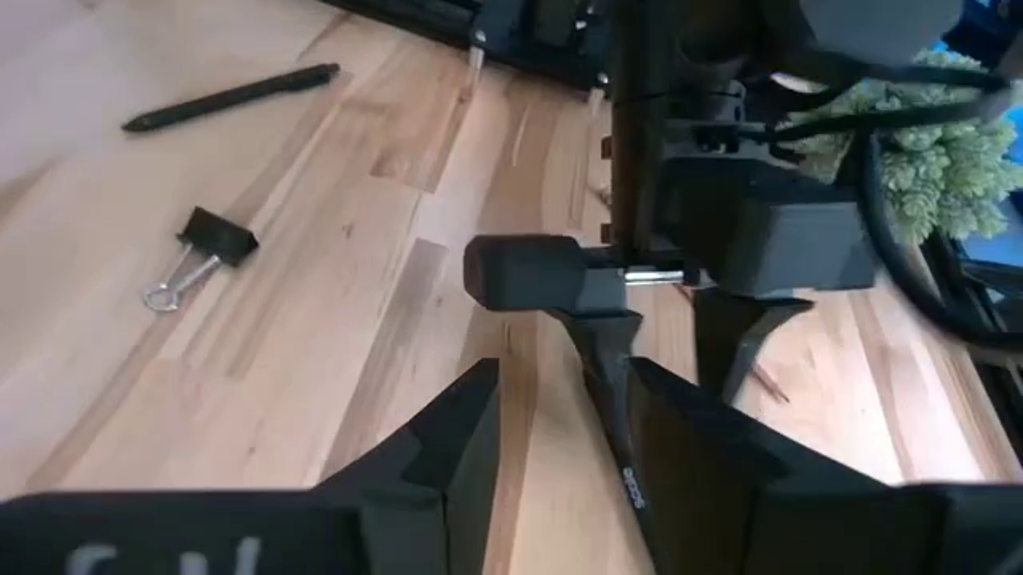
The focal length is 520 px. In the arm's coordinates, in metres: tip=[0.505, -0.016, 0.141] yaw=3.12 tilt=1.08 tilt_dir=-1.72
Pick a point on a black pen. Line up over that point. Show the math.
Black pen: at (310, 77)
Going straight down, the gripper lands at: (465, 547)
Offset right in the picture ≈ -0.133 m
Offset up in the picture ≈ 0.289 m
Picture right, in the arm's axes = (cos(yaw), sin(yaw)) = (cos(3.12), sin(3.12)) = (-1.000, 0.022)
Picture up, in the arm's axes = (-sin(yaw), cos(yaw)) = (-0.022, -1.000)
Move = offset right × picture right + offset up × picture up = -0.133 × (-1.000, 0.022) + 0.289 × (-0.022, -1.000) = (0.127, -0.292) m
New position = tip + move = (0.505, -0.016) + (0.127, -0.292) = (0.632, -0.308) m
Length of the move = √(0.127² + (-0.292)²) = 0.318 m
Lined up before the move (within 0.02 m)? 0.318 ≥ 0.02, so no
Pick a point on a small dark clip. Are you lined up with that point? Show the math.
Small dark clip: at (218, 238)
Going straight down, the gripper lands at: (465, 547)
Offset right in the picture ≈ -0.139 m
Offset up in the picture ≈ 0.131 m
Picture right, in the arm's axes = (cos(yaw), sin(yaw)) = (cos(3.12), sin(3.12)) = (-1.000, 0.022)
Picture up, in the arm's axes = (-sin(yaw), cos(yaw)) = (-0.022, -1.000)
Move = offset right × picture right + offset up × picture up = -0.139 × (-1.000, 0.022) + 0.131 × (-0.022, -1.000) = (0.136, -0.134) m
New position = tip + move = (0.505, -0.016) + (0.136, -0.134) = (0.641, -0.150) m
Length of the move = √(0.136² + (-0.134)²) = 0.191 m
Lined up (within 0.02 m)? 0.191 ≥ 0.02, so no
